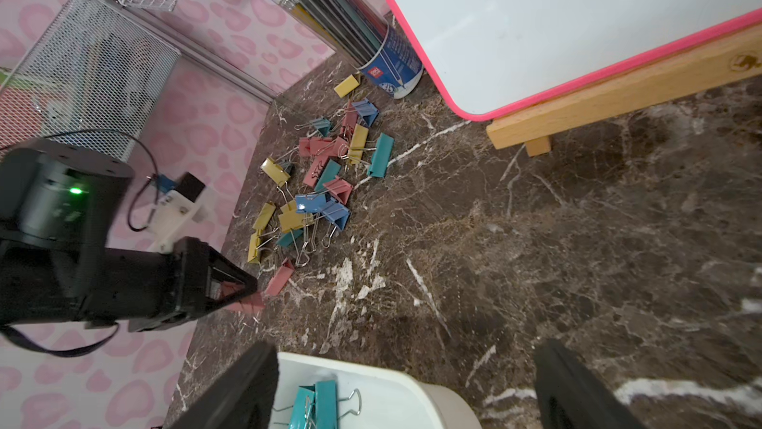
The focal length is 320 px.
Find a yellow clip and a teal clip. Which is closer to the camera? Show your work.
Yellow clip: pixel (351, 83), depth ≈ 54.5 cm
Teal clip: pixel (386, 143), depth ≈ 41.5 cm
Comparison: 41.5 < 54.5
Closer to the camera: teal clip
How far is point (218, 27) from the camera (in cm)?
72.6
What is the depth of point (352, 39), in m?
0.37
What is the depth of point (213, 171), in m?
0.79
